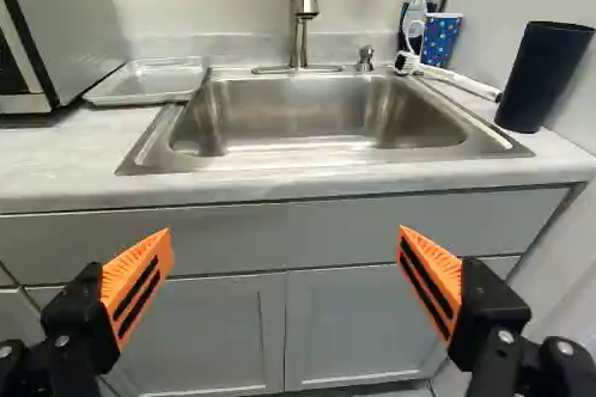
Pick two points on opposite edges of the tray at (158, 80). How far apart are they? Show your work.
True span ≈ 23.1 cm
Edges: (100, 84), (201, 78)
Span in pixels = √((201 - 100)² + (84 - 78)²) = 101 px
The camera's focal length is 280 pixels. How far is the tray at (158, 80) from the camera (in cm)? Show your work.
Depth = focal length · true span / span in pixels = 280 · 23.1 / 101 = 64.0 cm
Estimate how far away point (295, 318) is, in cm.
62.3
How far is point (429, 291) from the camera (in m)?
0.138
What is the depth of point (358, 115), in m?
0.818
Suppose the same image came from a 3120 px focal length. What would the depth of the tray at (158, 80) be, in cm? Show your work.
Depth = focal length · true span / span in pixels = 3120 · 23.1 / 101 = 713.6 cm
